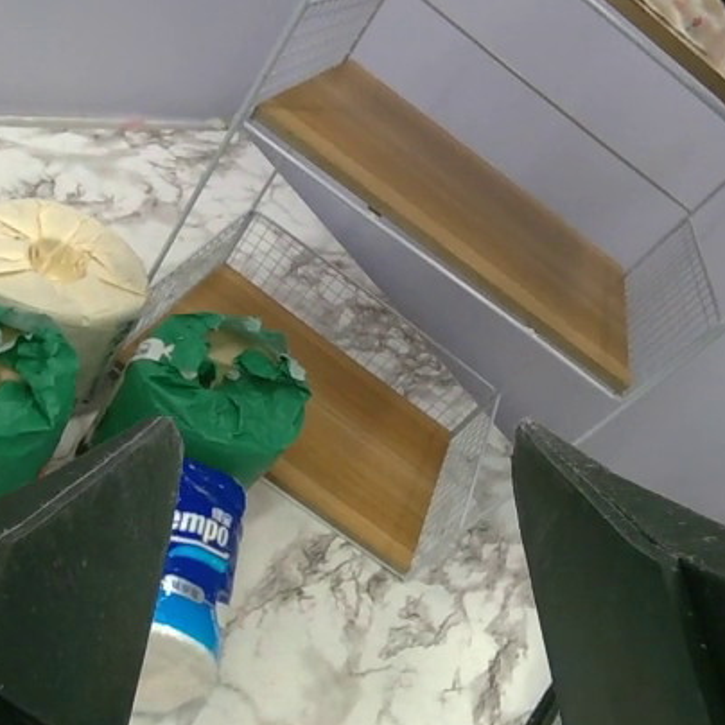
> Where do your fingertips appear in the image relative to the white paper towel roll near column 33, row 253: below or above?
The fingertips appear below the white paper towel roll near column 33, row 253 in the image.
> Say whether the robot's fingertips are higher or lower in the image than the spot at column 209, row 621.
In the image, the robot's fingertips appear higher than the spot at column 209, row 621.
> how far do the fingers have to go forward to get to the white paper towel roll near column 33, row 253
Estimated 9.7 in.
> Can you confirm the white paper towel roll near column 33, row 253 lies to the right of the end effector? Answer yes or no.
No.
